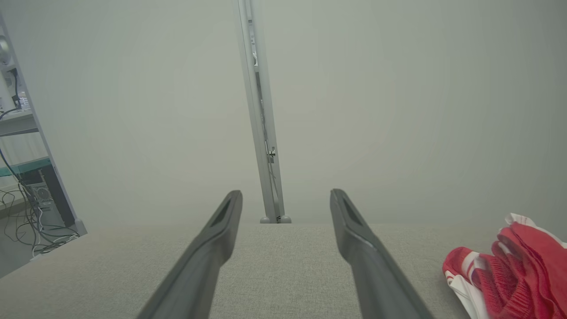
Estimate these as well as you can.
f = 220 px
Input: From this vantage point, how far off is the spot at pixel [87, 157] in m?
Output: The spot at pixel [87, 157] appears at a camera distance of 0.890 m.
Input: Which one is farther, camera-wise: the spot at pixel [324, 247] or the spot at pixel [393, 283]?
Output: Of the spot at pixel [324, 247] and the spot at pixel [393, 283], the more remote from the camera is the spot at pixel [324, 247].
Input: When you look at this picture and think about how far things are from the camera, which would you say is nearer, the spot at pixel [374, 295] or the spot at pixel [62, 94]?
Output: The spot at pixel [374, 295] and the spot at pixel [62, 94] differ in depth, and the closer of them is the spot at pixel [374, 295].
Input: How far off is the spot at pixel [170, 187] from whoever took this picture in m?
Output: The distance between the lens and the spot at pixel [170, 187] is 0.847 m.
